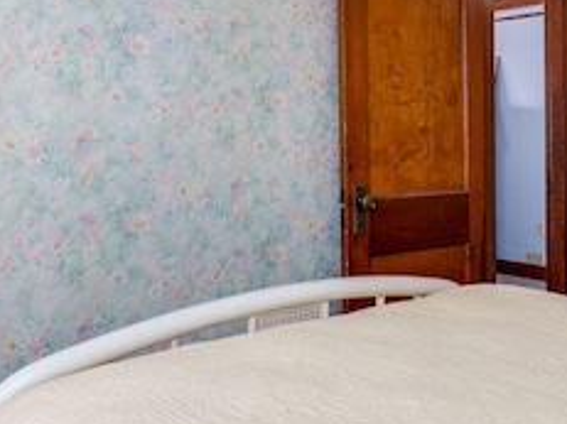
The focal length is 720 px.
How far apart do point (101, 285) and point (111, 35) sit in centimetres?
74

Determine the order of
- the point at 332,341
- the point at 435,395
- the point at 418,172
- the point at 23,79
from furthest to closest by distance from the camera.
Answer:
the point at 418,172
the point at 23,79
the point at 332,341
the point at 435,395

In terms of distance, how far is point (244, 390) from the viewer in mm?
1161

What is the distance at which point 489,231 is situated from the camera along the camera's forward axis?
10.4 feet

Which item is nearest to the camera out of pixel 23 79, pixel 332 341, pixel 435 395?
pixel 435 395

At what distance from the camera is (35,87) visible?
6.32 ft

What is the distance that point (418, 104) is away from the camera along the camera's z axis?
2894 mm

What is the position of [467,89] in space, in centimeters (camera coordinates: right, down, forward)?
(77, -53, 304)

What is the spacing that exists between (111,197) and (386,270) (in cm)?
119

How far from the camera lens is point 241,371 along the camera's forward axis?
49.4 inches

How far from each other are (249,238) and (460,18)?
4.47ft

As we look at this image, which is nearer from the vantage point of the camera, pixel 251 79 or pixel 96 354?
pixel 96 354

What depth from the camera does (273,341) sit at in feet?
4.70

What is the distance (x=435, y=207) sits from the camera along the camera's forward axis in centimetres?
296

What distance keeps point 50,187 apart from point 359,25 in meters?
1.30

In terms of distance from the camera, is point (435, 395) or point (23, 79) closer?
point (435, 395)

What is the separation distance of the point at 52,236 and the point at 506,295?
3.96 feet

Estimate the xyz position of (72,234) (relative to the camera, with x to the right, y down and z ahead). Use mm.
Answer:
(-604, 55, 2051)

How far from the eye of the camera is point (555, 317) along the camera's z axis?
1.62 metres

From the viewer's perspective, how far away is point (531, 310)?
5.53 ft

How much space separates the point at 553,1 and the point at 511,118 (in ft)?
5.12

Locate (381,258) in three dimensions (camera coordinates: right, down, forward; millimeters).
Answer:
(370, 164, 2823)
